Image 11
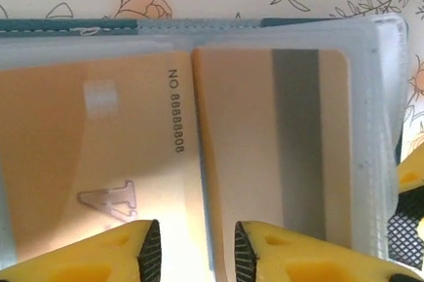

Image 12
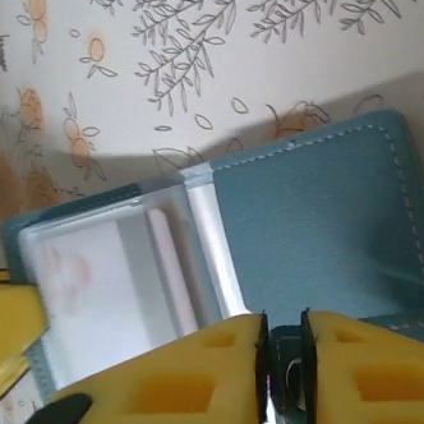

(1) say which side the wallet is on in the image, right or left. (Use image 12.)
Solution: right
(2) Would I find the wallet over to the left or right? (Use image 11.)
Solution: left
